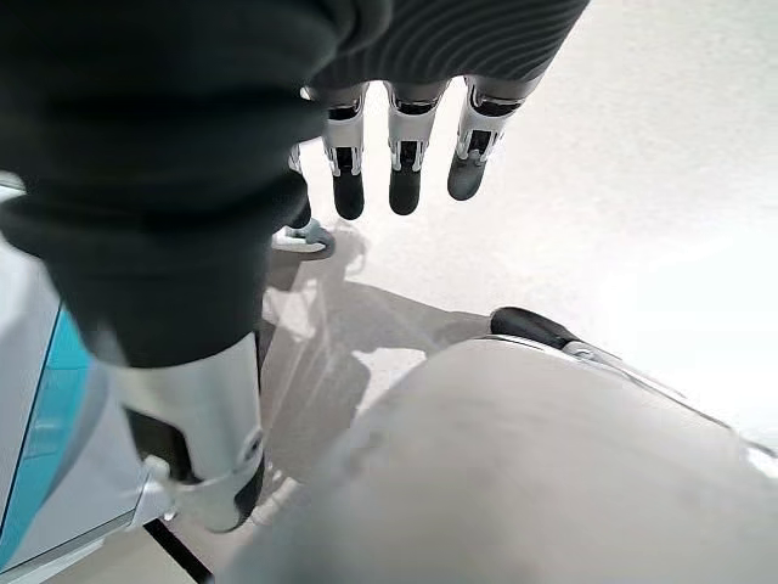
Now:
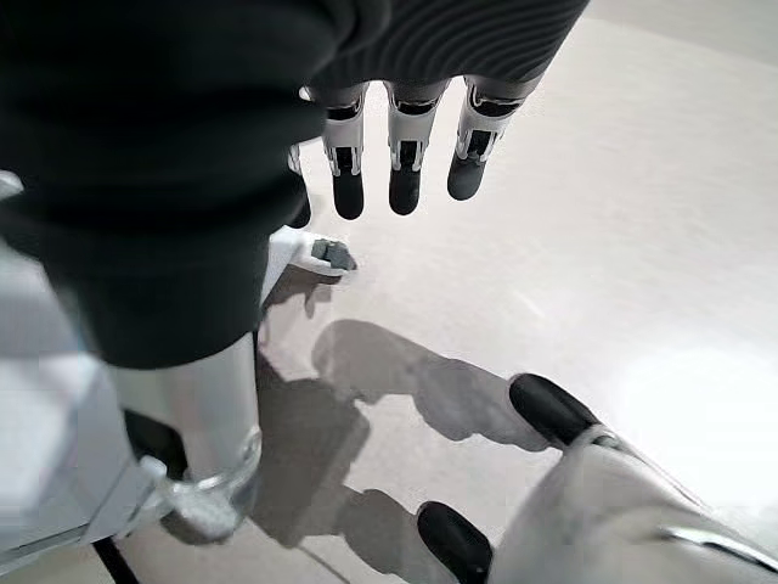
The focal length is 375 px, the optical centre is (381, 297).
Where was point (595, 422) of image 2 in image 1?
[572, 340]
